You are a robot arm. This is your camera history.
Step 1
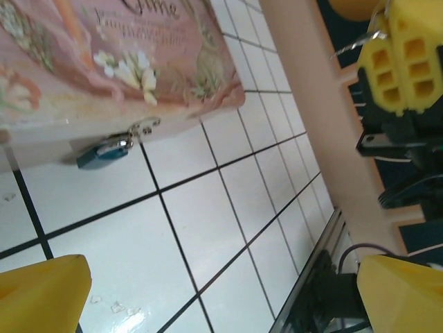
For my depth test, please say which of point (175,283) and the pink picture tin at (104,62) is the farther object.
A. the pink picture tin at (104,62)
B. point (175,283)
B.
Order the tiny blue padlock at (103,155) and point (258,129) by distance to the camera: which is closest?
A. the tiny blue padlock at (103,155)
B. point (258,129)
A.
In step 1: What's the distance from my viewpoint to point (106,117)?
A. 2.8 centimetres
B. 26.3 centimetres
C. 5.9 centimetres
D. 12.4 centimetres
D.
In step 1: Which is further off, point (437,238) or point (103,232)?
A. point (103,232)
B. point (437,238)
B.
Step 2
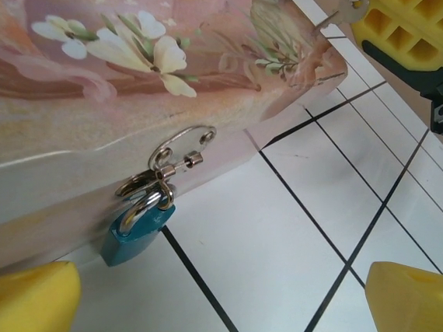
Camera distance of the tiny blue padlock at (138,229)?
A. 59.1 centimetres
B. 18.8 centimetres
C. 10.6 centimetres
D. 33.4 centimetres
C.
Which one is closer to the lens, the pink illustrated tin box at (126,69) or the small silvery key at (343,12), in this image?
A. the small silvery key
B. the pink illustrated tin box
B.
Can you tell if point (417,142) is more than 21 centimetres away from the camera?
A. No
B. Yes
B.
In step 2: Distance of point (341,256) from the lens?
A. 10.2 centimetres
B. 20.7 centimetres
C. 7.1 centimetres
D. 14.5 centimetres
B.
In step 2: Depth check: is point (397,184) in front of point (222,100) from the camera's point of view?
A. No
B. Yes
A.
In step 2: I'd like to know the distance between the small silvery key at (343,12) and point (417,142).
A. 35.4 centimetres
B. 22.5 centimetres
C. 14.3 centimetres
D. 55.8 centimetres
A.
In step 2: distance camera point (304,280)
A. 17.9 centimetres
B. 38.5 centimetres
A.
